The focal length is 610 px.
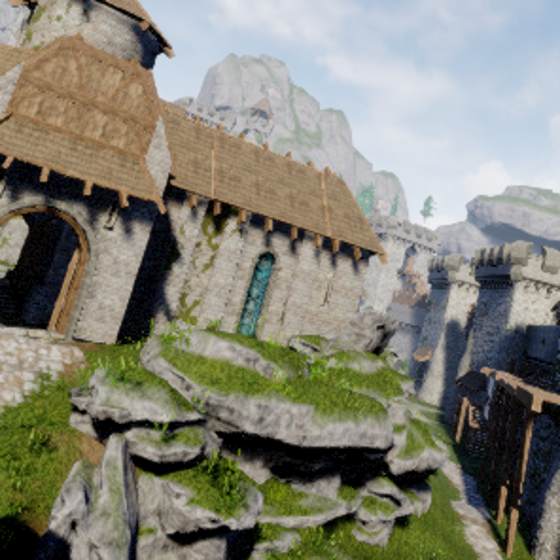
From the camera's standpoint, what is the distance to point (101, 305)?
68.0 ft

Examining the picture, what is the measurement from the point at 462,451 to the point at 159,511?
34.8 metres

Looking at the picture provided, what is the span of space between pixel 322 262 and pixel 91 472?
15.9 m

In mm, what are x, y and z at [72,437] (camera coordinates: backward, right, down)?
(-15353, -4673, 3417)

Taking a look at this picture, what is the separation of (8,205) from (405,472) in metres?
15.7

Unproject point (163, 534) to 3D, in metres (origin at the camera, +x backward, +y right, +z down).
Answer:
(-15.15, -2.49, 5.43)

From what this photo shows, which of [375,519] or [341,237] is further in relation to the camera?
[341,237]

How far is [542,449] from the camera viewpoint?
104 ft

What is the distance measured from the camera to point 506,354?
172 ft

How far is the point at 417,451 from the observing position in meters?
22.9

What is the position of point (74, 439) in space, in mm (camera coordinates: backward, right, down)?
(-15333, -4622, 3454)

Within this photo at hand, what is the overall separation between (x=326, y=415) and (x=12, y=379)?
8.18 metres

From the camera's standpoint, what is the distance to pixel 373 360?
25237mm

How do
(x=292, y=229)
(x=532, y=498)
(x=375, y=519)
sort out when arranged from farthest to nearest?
(x=532, y=498) > (x=292, y=229) > (x=375, y=519)

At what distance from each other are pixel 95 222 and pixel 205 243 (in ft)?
19.6

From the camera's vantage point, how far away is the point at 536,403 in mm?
23783

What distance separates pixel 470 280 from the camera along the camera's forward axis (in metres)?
72.2

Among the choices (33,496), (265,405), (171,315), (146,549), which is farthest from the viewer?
(171,315)

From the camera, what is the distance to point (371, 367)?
2464cm

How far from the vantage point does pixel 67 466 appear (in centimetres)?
1483

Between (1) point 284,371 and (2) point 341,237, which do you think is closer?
(1) point 284,371

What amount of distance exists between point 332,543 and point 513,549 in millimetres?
11757
